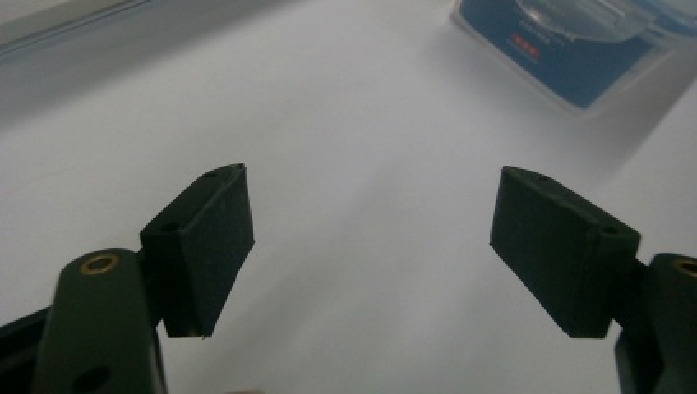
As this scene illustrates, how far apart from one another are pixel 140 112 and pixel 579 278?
0.190 m

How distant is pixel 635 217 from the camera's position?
0.612 ft

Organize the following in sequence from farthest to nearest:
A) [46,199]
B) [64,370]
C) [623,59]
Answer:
[623,59] > [46,199] > [64,370]

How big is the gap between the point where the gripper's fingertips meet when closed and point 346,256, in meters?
0.057

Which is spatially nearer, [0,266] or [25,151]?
[0,266]

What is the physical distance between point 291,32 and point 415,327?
0.177 metres

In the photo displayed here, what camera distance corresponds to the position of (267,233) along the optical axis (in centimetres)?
15.5

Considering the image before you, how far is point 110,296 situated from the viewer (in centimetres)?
6.3

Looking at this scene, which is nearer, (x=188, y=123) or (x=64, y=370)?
(x=64, y=370)

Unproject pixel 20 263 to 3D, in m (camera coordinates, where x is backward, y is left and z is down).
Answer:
(-0.136, 0.126, 0.025)

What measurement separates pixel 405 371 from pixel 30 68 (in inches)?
8.92

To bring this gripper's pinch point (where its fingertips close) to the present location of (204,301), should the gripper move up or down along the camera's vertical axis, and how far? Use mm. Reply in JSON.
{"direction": "down", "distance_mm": 28}

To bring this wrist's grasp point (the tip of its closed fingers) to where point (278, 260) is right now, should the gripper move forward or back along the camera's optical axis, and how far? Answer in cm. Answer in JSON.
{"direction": "forward", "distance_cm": 4.3}

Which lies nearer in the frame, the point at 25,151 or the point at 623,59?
the point at 25,151

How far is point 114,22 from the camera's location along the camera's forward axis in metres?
0.197

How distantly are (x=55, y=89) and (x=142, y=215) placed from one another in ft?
0.279

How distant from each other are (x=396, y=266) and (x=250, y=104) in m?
0.111

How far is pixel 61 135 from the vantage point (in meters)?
0.163

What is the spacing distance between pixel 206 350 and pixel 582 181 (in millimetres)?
201

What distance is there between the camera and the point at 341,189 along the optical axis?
0.170 metres

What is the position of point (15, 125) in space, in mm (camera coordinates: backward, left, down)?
(-161, 152, -33)

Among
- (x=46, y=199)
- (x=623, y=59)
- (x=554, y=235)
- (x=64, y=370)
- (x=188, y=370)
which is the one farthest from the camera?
(x=623, y=59)

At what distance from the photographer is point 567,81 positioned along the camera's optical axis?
216 mm

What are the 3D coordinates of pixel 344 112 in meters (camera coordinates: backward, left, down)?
(-0.191, 0.002, -0.045)

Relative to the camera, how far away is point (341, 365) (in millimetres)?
136

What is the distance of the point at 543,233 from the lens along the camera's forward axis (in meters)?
0.087

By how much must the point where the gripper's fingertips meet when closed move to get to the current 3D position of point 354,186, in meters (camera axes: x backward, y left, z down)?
(-0.064, 0.002, -0.001)
